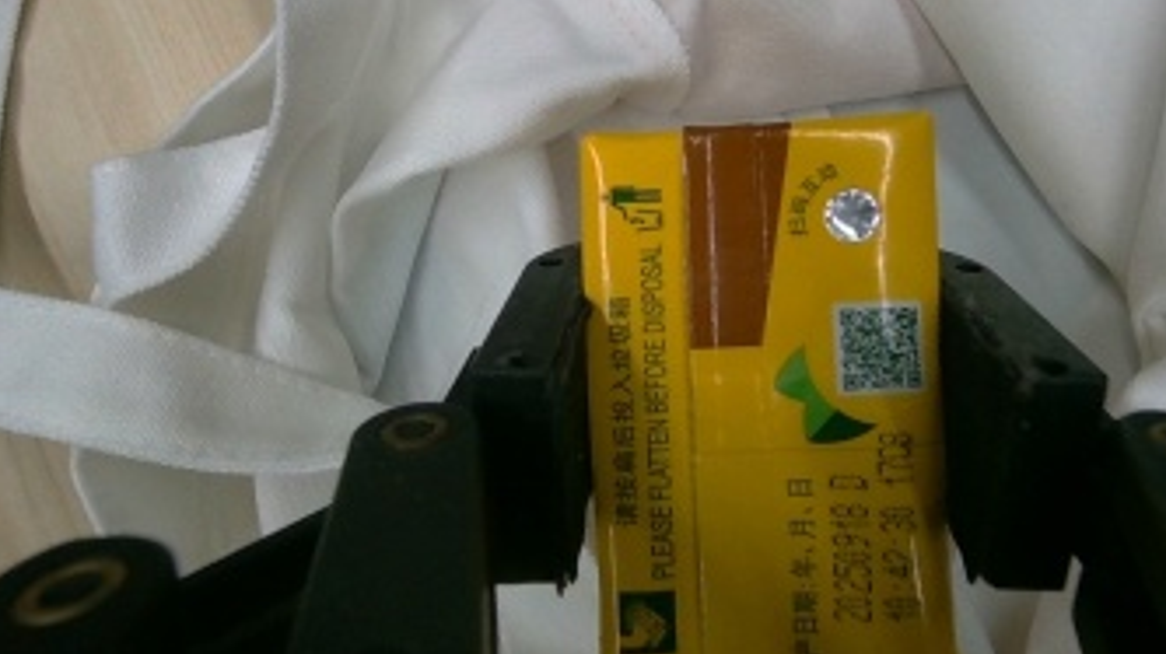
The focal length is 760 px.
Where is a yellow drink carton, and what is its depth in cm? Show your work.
Pixel: (758, 351)
Edge pixels: (590, 398), (943, 387)
Span in the image = √((943 − 590)² + (398 − 387)²) = 353 px
Real span ≈ 3.3 cm
Distance = focal length × real span / span in the image = 760 × 3.3 / 353 = 7.1 cm
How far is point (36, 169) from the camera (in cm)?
18.2
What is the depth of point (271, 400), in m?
0.146
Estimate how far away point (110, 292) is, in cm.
13.2
